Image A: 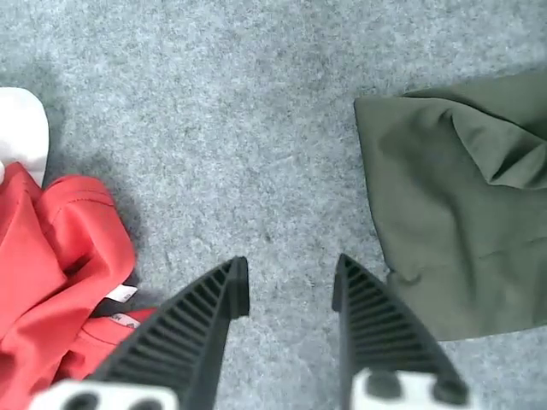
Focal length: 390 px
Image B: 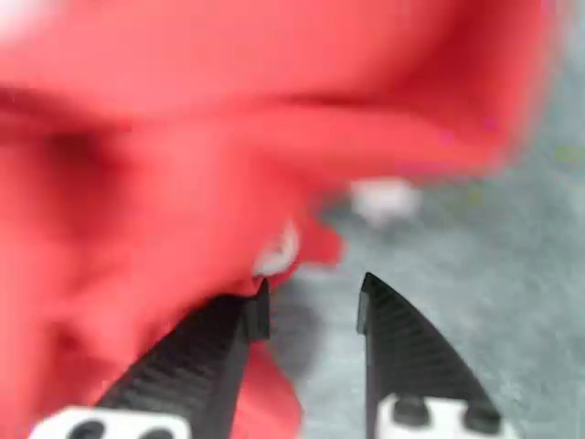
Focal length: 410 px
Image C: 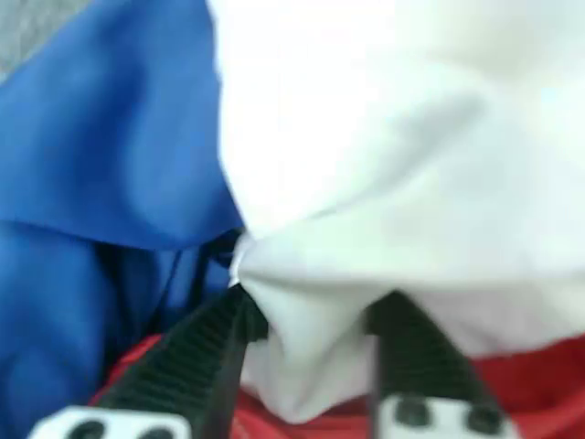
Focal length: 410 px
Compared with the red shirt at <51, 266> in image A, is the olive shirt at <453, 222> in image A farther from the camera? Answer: yep
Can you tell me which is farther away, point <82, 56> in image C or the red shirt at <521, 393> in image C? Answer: Of point <82, 56> in image C and the red shirt at <521, 393> in image C, the one sitting further away is the red shirt at <521, 393> in image C.
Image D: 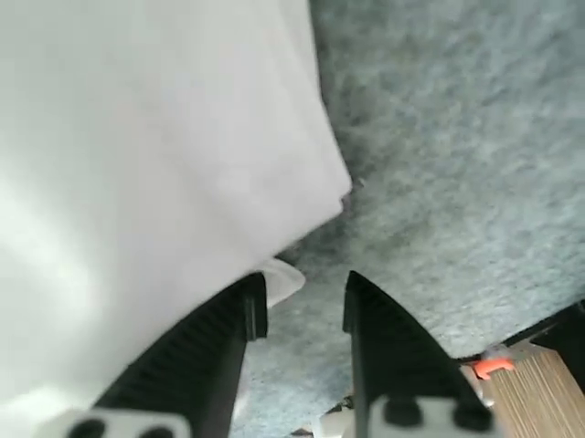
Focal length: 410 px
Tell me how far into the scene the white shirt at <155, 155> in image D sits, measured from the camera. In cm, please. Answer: The scene depth at the white shirt at <155, 155> in image D is 8.6 centimeters.
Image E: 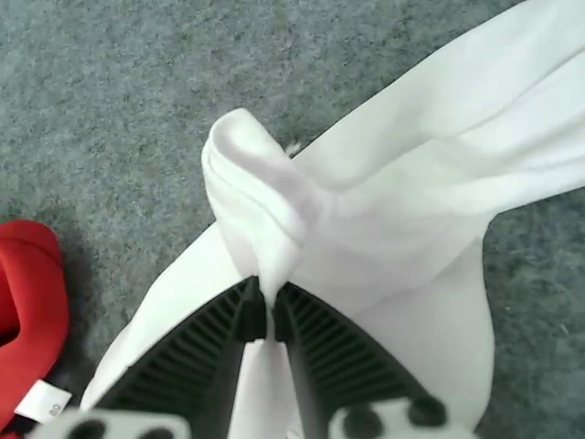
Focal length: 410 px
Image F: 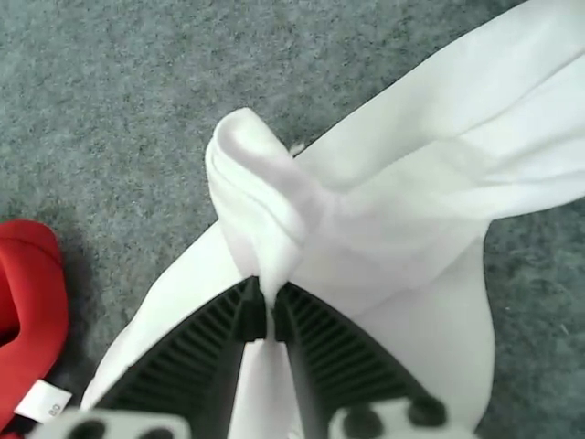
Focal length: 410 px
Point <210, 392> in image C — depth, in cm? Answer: The camera sees point <210, 392> in image C at a depth of 8.6 centimeters.
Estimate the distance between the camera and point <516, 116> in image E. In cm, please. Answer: Measured from the camera, point <516, 116> in image E is 16.8 centimeters away.
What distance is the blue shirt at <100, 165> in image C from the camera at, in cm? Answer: The distance between the lens and the blue shirt at <100, 165> in image C is 10.7 centimeters.
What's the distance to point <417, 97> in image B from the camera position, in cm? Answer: The camera sees point <417, 97> in image B at a depth of 9.9 centimeters.
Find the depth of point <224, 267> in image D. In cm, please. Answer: The distance between the lens and point <224, 267> in image D is 11.6 centimeters.
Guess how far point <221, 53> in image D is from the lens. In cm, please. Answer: The distance from the camera to point <221, 53> in image D is 7.3 centimeters.
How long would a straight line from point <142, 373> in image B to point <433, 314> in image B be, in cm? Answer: The 3D distance between point <142, 373> in image B and point <433, 314> in image B comes to 10.6 centimeters.
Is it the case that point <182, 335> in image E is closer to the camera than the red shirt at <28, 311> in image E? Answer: yep
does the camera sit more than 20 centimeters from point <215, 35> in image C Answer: nope
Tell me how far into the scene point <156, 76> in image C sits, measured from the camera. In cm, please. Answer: From the lens, point <156, 76> in image C is about 11.5 centimeters away.
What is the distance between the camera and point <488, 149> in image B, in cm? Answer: Relative to the camera, point <488, 149> in image B sits at a depth of 10.1 centimeters.
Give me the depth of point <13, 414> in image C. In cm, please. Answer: Point <13, 414> in image C appears at a camera distance of 9.9 centimeters.
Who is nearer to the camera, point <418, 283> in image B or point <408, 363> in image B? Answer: Comparing how far point <418, 283> in image B and point <408, 363> in image B are from the camera, the nearer is point <408, 363> in image B.
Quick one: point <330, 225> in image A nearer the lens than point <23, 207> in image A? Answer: nope
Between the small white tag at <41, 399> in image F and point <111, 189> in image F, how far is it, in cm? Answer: Measured in 3D, the distance from point <111, 189> in image F to the small white tag at <41, 399> in image F is 10.2 centimeters.
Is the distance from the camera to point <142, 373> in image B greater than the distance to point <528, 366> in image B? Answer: nope
